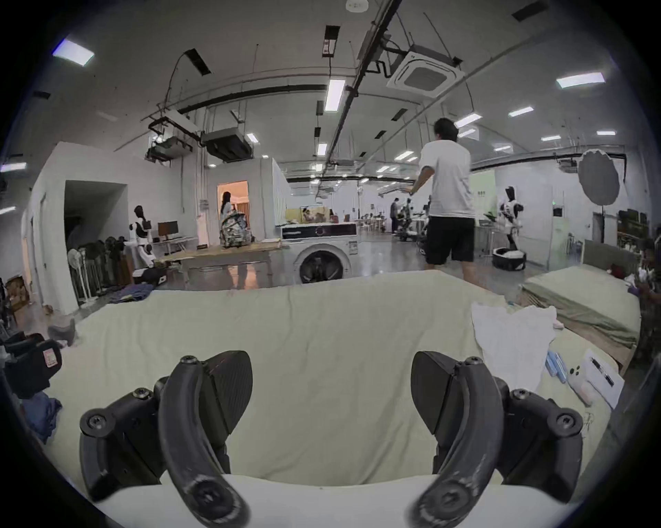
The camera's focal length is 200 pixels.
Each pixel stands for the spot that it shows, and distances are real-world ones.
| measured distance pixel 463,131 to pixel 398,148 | 3.08 meters. |
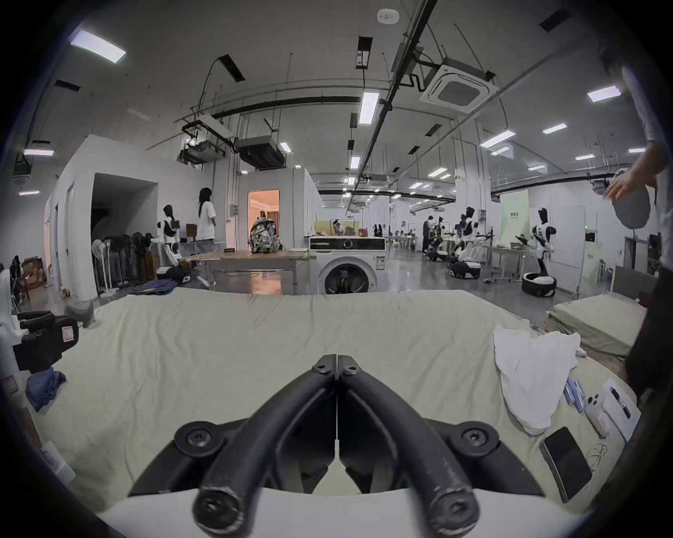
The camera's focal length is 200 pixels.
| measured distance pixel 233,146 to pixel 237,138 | 0.26 meters. |
